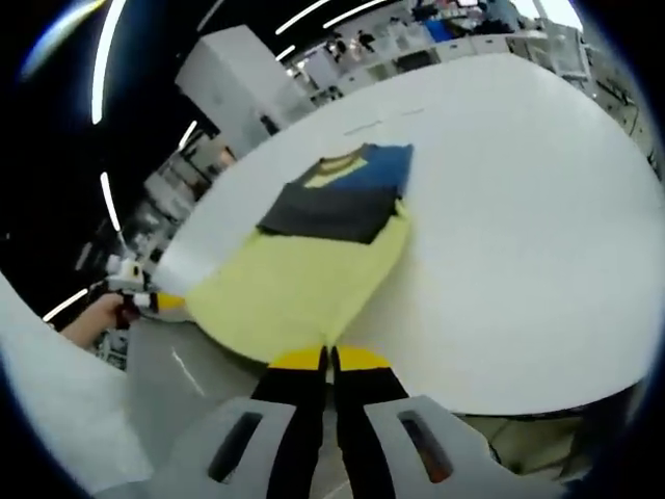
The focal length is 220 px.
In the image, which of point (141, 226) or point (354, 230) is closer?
point (354, 230)

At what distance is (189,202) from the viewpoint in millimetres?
4704

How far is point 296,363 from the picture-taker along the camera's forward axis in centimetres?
9.2

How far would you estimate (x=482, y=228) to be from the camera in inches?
7.53

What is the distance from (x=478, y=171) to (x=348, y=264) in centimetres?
21.7

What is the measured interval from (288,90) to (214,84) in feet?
3.81

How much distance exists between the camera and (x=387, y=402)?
61mm

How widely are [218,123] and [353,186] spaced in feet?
11.52

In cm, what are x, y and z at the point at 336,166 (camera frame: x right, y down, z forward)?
(1.4, -17.7, 44.9)

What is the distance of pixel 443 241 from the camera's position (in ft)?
0.70

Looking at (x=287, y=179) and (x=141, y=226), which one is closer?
(x=287, y=179)

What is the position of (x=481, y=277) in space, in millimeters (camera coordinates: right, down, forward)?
(139, 25, 167)

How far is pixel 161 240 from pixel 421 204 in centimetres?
588.9

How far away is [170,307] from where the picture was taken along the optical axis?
32.1 centimetres

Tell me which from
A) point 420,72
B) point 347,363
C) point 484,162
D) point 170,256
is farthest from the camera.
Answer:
point 170,256

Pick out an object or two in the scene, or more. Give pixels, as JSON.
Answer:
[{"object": "table", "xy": [520, 208]}]

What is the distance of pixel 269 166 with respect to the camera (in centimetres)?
82.7

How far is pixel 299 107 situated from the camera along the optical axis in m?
2.67
